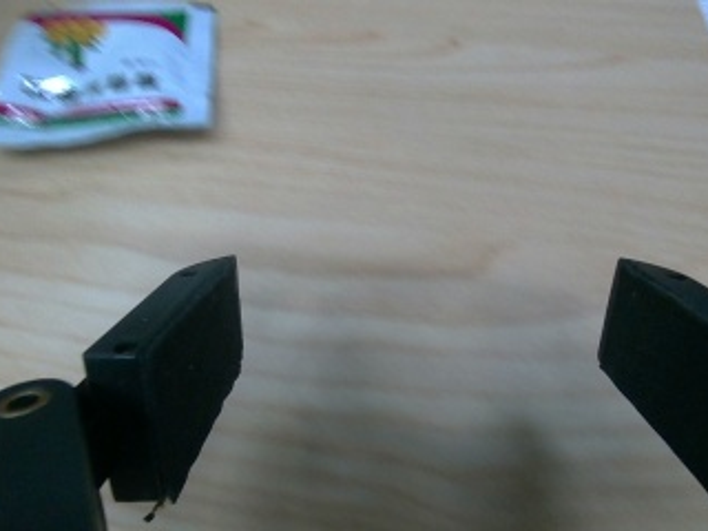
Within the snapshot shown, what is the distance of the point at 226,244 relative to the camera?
142 millimetres

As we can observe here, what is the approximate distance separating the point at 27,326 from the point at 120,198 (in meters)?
0.045

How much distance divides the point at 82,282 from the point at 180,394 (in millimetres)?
83

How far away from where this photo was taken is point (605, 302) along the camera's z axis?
0.434 feet

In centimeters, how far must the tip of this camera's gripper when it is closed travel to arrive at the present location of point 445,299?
2.4

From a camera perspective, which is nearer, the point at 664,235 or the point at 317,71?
the point at 664,235

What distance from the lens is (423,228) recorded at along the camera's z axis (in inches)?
5.71

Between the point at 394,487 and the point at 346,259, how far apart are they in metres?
0.062

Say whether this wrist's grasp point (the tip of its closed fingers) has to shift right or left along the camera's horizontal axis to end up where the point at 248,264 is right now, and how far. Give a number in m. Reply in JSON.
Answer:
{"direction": "left", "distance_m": 0.043}

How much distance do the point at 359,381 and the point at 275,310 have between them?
30mm

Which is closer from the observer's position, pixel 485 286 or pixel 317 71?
pixel 485 286

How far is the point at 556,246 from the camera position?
0.141 metres

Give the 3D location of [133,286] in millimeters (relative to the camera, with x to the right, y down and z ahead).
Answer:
(-61, 6, 135)

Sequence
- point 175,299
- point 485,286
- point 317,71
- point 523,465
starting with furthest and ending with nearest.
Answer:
point 317,71 → point 485,286 → point 523,465 → point 175,299

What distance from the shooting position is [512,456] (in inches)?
4.38

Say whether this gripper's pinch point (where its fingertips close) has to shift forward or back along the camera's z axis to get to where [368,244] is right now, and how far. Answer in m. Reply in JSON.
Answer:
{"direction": "forward", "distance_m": 0.030}

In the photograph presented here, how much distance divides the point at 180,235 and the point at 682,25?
22.2 cm

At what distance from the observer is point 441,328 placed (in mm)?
128

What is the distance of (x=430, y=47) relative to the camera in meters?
0.190

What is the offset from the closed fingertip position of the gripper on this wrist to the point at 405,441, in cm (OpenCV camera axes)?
(-0.1, 3.3, 0.2)

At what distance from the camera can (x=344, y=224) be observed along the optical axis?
0.478ft

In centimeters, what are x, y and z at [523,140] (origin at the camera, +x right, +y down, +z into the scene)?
(5.9, -4.3, 16.4)

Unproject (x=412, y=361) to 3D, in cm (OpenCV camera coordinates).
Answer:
(1.5, 2.5, 12.3)

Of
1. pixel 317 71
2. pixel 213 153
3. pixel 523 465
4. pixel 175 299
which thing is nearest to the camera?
pixel 175 299

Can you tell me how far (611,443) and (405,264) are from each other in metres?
0.069

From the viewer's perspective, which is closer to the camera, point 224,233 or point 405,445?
point 405,445

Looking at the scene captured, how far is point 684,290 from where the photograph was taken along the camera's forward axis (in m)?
0.078
